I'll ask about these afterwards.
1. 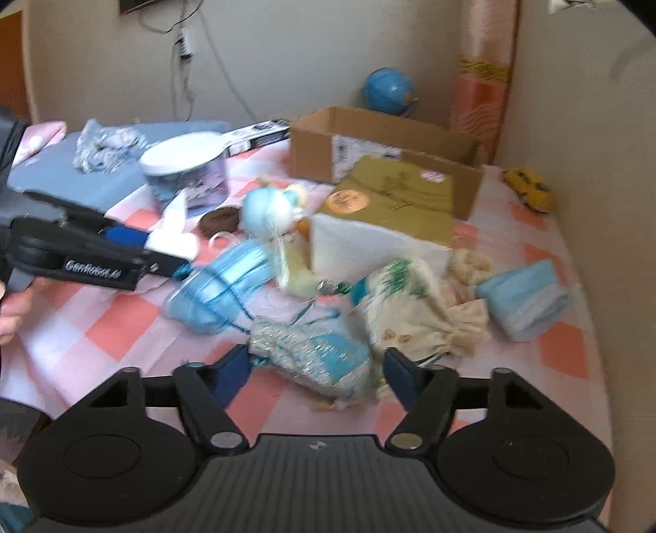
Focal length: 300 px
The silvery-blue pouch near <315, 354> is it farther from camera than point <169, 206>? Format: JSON {"estimate": false}
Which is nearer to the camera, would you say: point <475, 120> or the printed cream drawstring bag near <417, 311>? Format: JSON {"estimate": "printed cream drawstring bag near <417, 311>"}
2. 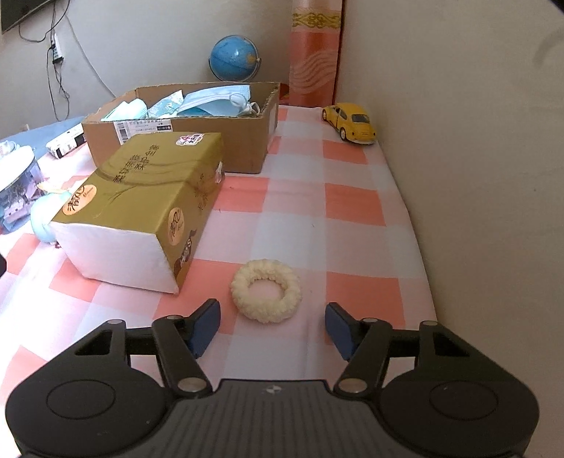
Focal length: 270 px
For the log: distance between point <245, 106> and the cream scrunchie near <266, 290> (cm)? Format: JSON {"estimate_cm": 21.0}
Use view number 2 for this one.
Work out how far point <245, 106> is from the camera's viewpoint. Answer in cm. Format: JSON {"estimate_cm": 28.4}
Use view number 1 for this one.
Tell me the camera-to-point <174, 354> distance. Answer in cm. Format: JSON {"estimate_cm": 18.4}
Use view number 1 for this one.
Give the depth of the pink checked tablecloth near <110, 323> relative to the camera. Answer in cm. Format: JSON {"estimate_cm": 20.0}
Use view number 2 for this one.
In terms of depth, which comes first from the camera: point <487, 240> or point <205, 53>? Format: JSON {"estimate": "point <487, 240>"}
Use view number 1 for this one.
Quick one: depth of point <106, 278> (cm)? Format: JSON {"estimate_cm": 14.5}
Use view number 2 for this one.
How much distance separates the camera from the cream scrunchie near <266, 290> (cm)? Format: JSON {"estimate_cm": 17.7}
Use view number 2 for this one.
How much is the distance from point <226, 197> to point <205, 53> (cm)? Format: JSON {"estimate_cm": 115.9}
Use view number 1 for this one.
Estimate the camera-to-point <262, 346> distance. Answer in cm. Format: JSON {"estimate_cm": 13.3}
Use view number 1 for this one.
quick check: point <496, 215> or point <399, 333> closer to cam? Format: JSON {"estimate": "point <399, 333>"}
